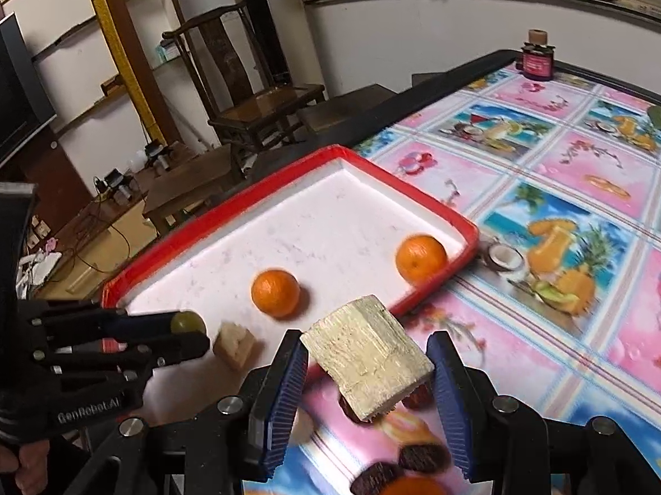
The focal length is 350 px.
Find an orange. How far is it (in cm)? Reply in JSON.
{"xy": [272, 291], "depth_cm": 23.3}
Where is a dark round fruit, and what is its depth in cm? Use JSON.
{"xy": [376, 476], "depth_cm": 15.4}
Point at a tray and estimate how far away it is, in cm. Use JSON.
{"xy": [332, 217], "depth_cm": 32.2}
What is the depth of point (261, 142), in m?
1.331
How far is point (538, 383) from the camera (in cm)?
18.3
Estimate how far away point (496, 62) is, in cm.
57.2
